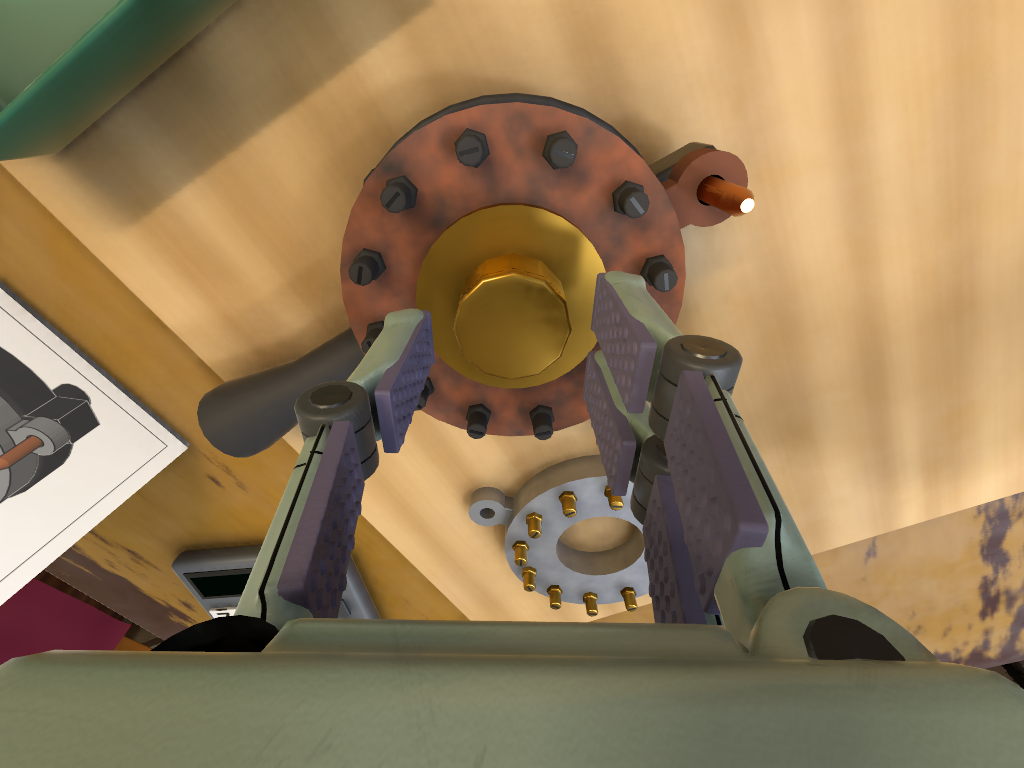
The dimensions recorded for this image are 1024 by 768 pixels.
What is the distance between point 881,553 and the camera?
0.357 metres

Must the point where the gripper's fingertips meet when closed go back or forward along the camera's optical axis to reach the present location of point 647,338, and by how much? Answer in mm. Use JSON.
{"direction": "back", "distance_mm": 35}

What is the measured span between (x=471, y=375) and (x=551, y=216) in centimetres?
6.9

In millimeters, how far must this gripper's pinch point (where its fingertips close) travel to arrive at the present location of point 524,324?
24

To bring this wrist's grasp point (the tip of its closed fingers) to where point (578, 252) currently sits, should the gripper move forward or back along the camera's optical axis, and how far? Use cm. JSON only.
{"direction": "forward", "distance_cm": 2.8}

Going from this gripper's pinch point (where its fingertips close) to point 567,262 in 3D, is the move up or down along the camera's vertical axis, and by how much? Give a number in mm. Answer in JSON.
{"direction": "up", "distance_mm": 37}

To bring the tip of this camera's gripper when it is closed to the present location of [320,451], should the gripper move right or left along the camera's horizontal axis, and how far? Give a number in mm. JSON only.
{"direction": "left", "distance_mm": 35}

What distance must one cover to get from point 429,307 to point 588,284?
59 mm

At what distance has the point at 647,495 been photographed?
0.343 ft

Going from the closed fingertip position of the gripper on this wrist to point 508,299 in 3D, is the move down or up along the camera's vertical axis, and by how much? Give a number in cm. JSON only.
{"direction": "up", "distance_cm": 2.1}

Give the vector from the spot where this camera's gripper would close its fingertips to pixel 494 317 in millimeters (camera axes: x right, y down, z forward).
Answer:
(-5, -16, 18)

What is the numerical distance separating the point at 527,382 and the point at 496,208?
0.226ft

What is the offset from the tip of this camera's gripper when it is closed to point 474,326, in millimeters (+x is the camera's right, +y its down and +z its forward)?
(-12, -13, 20)

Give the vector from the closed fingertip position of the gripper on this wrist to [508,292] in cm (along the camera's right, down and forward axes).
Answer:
(-0.1, -2.3, 1.4)

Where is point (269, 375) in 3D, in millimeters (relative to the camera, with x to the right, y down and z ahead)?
(-122, -4, 227)

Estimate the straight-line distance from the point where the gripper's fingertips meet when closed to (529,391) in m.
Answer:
0.065

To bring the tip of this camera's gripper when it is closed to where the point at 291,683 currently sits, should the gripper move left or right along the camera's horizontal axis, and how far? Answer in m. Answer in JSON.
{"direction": "left", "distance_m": 0.016}

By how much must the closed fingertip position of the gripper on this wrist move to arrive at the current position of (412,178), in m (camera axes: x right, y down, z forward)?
(-0.033, -0.063, 0.020)

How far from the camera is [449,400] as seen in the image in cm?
19.7

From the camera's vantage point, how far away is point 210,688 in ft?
0.110
